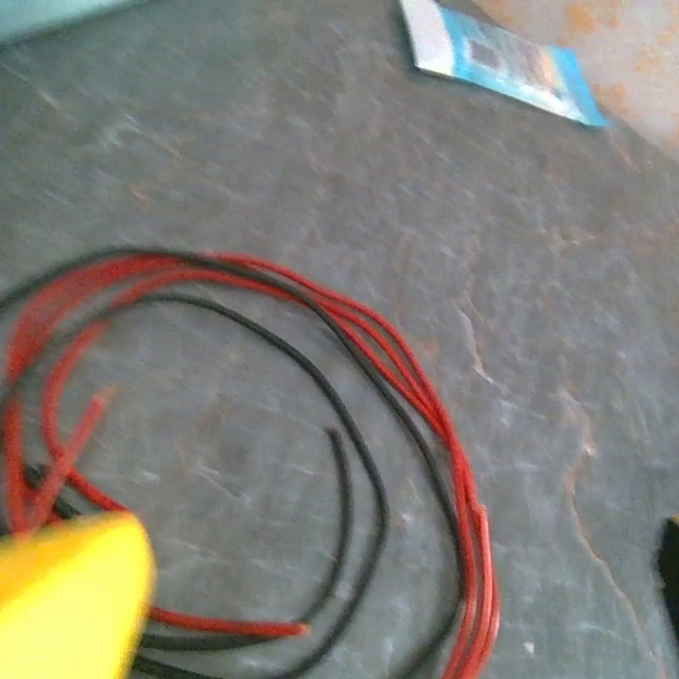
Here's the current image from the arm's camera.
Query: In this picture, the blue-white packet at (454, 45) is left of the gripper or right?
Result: Right.
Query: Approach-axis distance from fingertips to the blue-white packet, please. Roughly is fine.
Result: 360 mm.
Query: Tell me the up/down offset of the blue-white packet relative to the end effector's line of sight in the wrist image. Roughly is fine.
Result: 89 mm up.
